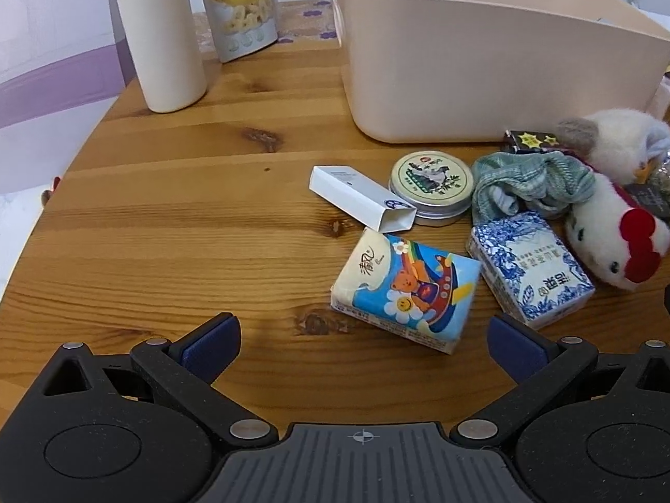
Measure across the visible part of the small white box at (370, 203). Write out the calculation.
Actual size ≈ 6.7 cm
Opposite edges: (314, 166), (409, 228)
Size in pixels = √((409 - 314)² + (228 - 166)²) = 113 px
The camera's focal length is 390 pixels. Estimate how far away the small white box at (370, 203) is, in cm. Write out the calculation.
Depth = focal length × actual size / size in pixels = 390 × 6.7 / 113 = 23.1 cm
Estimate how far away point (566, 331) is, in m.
0.184
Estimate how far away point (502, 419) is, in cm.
6.3
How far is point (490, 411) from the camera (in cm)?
6.6
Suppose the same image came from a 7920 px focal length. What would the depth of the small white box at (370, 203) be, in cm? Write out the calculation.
Depth = focal length × actual size / size in pixels = 7920 × 6.7 / 113 = 469.6 cm
